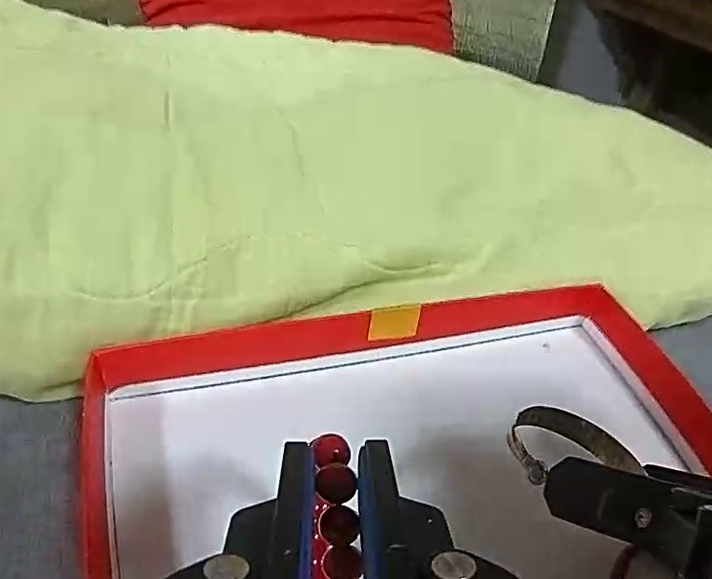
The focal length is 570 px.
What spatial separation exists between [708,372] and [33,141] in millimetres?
409

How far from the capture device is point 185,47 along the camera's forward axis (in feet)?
1.469

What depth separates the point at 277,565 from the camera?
0.258ft

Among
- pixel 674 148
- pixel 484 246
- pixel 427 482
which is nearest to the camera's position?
pixel 427 482

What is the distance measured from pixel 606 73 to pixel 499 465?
3.046ft

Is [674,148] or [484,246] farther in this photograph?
[674,148]

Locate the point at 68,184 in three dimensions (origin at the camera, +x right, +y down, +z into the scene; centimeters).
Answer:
(-12.2, -4.6, 22.0)

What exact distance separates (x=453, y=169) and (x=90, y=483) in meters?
0.238

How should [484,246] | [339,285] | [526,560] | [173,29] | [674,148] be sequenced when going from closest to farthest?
[526,560] < [339,285] < [484,246] < [674,148] < [173,29]

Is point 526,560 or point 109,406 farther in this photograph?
point 109,406

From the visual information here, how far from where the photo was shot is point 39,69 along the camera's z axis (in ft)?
0.970

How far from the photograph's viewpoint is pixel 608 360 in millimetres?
291

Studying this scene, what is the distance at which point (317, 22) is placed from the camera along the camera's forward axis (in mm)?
646

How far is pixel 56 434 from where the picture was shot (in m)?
0.216

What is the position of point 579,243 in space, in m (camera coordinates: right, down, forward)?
(0.130, -0.027, 0.313)

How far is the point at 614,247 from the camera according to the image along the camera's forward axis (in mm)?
316

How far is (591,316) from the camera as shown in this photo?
1.000 feet

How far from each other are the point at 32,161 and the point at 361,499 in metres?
0.209

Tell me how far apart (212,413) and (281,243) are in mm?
80

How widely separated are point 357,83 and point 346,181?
102 mm

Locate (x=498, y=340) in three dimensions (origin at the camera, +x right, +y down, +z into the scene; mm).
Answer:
(75, 26, 291)

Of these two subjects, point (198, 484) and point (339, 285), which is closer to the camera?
point (198, 484)

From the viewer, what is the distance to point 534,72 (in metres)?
0.848
